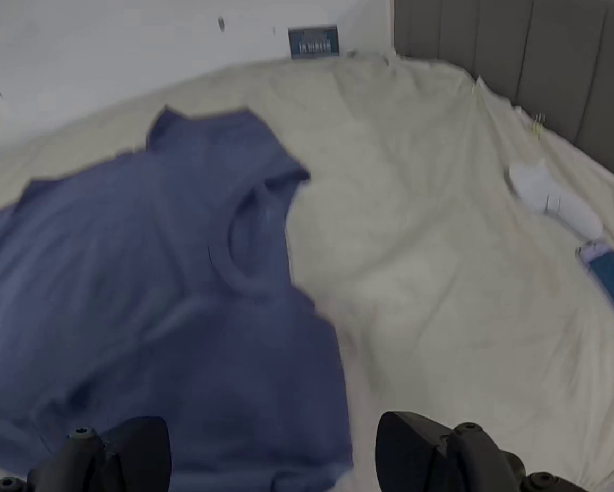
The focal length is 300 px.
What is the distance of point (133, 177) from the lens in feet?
1.236

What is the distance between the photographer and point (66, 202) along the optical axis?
36.1cm

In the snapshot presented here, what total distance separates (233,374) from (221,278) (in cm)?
8.6

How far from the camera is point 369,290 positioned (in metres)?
0.231

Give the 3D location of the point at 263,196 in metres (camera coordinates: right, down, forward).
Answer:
(-0.045, -0.053, 0.311)

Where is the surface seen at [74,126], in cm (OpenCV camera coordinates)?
(-72.4, -41.0, 73.2)

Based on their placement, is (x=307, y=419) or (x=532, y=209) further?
(x=532, y=209)

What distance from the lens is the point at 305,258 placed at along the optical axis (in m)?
0.258

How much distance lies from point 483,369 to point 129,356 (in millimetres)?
263

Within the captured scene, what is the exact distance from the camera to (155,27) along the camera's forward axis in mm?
802

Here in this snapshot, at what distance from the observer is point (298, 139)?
407mm

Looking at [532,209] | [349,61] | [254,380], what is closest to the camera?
[254,380]

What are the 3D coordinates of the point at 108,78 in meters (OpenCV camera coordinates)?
(-0.713, -0.655, 0.864)

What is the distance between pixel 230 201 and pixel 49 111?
1.208 m

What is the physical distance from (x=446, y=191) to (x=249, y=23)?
984mm

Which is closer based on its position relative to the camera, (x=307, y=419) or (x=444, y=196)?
(x=307, y=419)

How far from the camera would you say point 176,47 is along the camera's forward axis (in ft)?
2.858

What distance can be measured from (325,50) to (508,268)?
1068mm

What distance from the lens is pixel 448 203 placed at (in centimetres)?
29.6

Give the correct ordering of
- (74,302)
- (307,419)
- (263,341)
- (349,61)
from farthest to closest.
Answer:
(349,61)
(74,302)
(263,341)
(307,419)

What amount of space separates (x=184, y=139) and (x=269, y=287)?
1.019 feet

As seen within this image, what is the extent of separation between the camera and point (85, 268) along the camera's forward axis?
10.27 inches

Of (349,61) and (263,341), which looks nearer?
(263,341)
